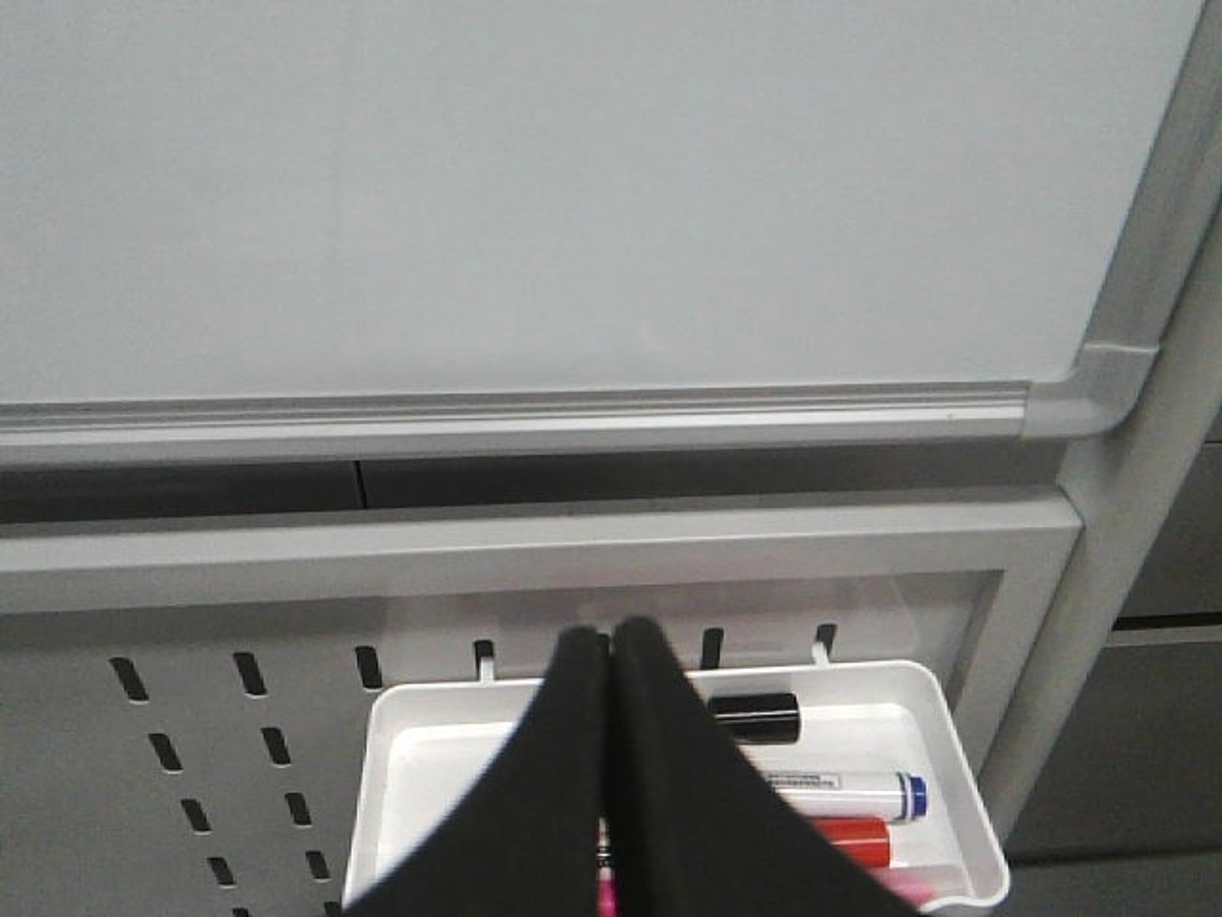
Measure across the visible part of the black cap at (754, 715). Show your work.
Physical size ≈ 1.7 cm
Opposite edges: (754, 694), (754, 744)
Size in pixels = 744 - 694 = 50 px
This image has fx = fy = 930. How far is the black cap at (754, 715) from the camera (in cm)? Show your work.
Distance from the camera = focal length * physical size / size in pixels = 930 * 1.7 / 50 = 31.6 cm
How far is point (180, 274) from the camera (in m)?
0.22
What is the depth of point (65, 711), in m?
0.33
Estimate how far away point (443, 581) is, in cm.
28.6
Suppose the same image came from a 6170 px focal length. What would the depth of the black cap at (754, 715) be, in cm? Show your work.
Distance from the camera = focal length * physical size / size in pixels = 6170 * 1.7 / 50 = 209.8 cm
